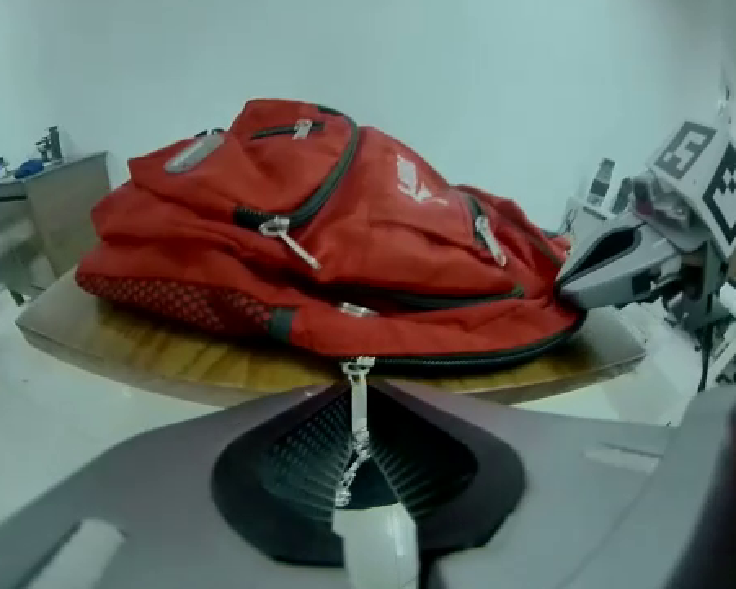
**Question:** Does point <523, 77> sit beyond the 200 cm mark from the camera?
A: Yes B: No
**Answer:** B

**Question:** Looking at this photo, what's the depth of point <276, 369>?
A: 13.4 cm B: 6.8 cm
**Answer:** A

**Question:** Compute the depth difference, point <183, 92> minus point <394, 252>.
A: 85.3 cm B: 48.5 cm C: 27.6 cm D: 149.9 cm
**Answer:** B

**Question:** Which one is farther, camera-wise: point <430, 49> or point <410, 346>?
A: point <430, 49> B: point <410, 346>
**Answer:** A

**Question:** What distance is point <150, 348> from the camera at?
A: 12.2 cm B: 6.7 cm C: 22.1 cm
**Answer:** A

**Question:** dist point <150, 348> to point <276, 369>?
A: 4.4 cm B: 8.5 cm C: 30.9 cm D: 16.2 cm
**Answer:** B

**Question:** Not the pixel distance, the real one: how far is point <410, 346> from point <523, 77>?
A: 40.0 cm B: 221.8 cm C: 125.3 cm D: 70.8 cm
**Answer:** C

